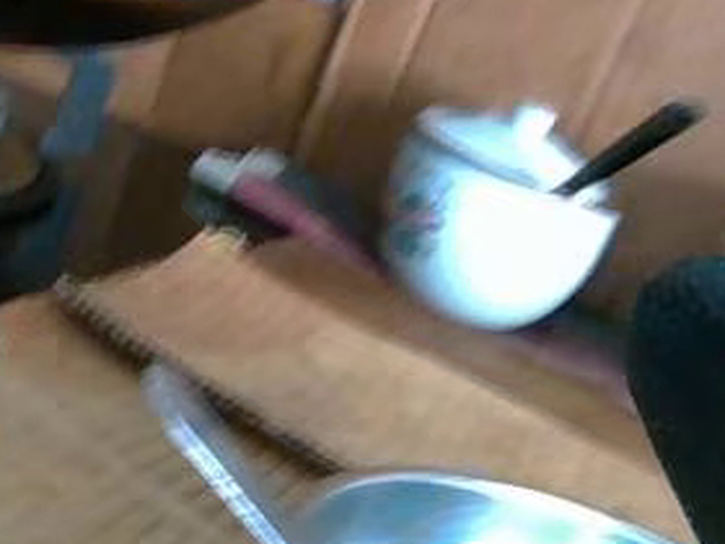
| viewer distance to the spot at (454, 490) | 217 mm |
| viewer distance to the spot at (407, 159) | 539 mm |
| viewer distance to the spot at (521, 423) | 430 mm |
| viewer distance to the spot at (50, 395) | 308 mm |
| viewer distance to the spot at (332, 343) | 425 mm |
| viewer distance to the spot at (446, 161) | 518 mm |
